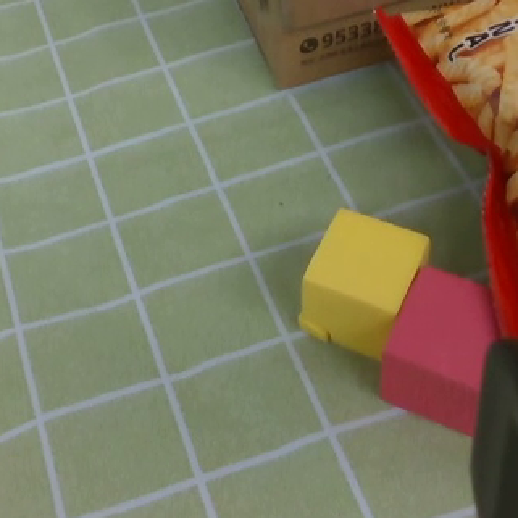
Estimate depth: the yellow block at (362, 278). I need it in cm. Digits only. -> 34.4
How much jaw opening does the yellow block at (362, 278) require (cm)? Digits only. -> 3.5
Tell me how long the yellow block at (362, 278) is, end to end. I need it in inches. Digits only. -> 1.9
